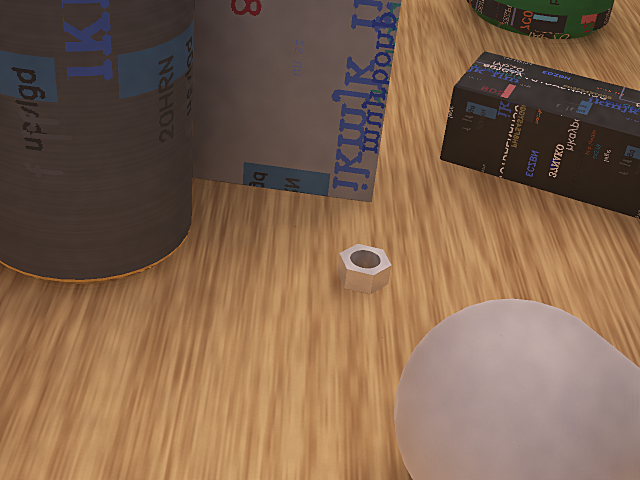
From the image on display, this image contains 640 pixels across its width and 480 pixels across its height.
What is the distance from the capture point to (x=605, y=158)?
357 mm

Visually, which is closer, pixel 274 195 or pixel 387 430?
pixel 387 430

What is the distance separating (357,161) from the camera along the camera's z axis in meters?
0.34

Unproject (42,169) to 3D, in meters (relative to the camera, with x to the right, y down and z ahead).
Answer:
(-0.083, -0.021, 0.267)

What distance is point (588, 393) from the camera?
19.9 cm

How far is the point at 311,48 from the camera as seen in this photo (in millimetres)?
321

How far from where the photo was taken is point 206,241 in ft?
1.06

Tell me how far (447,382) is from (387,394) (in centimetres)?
6.6

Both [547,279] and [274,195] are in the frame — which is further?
[274,195]

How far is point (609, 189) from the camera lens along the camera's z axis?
36.3cm

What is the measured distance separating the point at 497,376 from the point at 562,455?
2.2cm

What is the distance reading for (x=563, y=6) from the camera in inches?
19.83

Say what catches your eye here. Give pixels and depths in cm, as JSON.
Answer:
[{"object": "nut", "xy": [364, 268], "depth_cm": 30.5}]

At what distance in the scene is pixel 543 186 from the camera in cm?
37.4

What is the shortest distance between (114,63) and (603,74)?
0.32m

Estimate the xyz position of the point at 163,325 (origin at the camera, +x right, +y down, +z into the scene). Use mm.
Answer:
(-50, 27, 284)

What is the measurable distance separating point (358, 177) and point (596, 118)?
9.8cm
